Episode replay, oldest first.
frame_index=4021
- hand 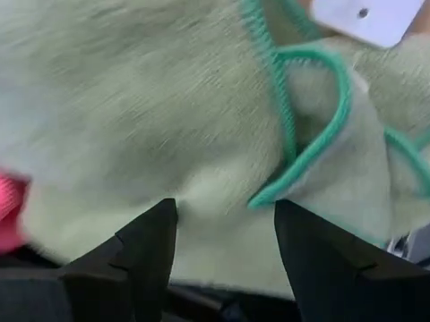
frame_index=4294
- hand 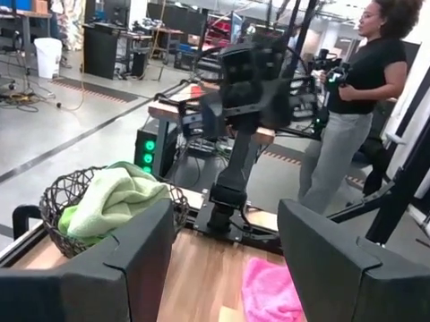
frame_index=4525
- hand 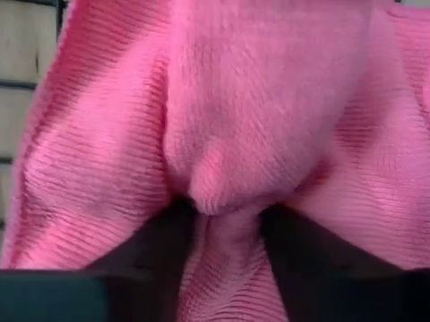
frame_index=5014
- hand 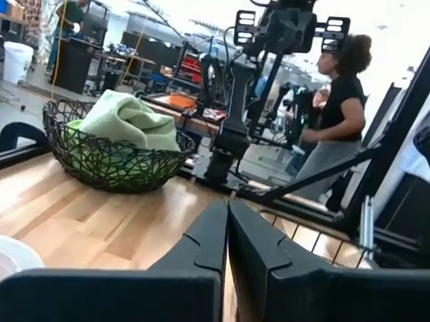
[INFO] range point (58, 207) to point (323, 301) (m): 0.48
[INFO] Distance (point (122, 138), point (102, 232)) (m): 0.17
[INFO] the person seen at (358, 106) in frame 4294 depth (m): 1.75
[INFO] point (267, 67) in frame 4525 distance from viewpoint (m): 0.08
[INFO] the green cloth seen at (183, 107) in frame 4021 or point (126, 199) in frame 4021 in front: green cloth seen at (183, 107) in frame 4021
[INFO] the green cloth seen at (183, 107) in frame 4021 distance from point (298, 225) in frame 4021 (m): 0.05
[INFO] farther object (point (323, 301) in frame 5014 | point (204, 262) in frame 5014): point (204, 262) in frame 5014
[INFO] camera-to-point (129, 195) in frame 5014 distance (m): 0.56
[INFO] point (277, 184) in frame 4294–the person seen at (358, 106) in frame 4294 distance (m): 1.45
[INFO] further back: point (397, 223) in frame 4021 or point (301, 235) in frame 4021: point (397, 223) in frame 4021
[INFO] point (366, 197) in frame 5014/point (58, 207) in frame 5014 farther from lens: point (366, 197) in frame 5014
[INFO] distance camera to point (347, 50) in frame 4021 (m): 0.11
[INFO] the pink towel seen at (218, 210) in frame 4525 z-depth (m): 0.09
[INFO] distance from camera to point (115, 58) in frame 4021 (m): 0.09
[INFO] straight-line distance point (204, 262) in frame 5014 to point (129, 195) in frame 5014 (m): 0.53
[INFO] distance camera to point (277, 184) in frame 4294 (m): 3.07
